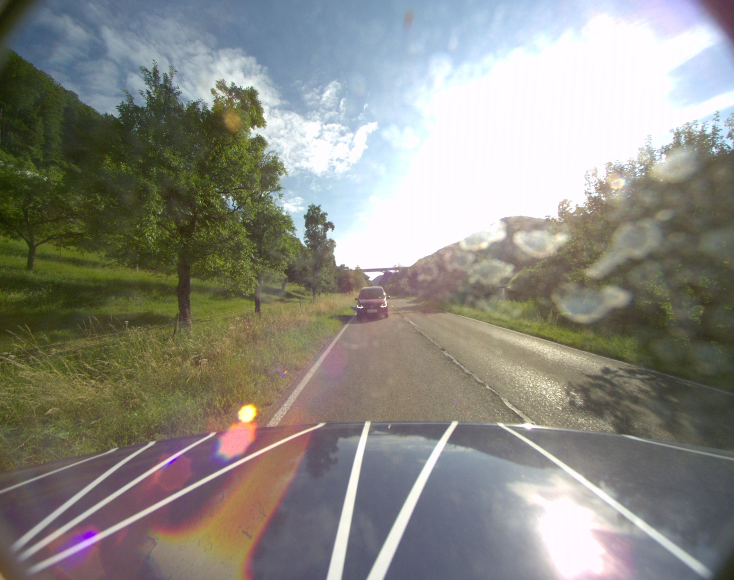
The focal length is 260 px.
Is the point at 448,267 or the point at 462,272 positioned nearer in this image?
the point at 448,267

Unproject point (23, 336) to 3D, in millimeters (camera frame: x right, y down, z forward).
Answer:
(-8976, 1127, 6705)

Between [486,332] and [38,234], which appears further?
[38,234]

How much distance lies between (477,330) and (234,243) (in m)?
8.97

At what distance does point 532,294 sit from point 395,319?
2487cm

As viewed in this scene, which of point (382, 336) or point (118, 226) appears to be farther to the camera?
point (382, 336)

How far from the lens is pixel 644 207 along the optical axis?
6.34 m

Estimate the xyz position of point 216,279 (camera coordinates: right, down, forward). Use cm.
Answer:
(-484, -43, 822)

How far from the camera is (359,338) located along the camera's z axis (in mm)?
9048

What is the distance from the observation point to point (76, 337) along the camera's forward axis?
731 cm

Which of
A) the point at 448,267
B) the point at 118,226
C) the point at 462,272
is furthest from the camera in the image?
the point at 462,272

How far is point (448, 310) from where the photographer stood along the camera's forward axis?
17.2 meters

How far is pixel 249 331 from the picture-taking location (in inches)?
317

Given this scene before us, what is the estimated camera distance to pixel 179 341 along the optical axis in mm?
6210

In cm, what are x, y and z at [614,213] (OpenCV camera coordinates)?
(735, -236, 769)

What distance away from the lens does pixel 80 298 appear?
1023 cm

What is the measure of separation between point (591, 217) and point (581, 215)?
483 mm

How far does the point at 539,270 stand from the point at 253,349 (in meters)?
22.8

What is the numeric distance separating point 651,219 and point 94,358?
12247 millimetres

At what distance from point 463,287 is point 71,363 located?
83.1 ft

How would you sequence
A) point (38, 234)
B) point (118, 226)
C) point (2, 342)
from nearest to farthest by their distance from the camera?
point (118, 226) → point (2, 342) → point (38, 234)

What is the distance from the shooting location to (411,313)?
17.3 meters

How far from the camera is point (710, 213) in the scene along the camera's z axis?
17.6 feet
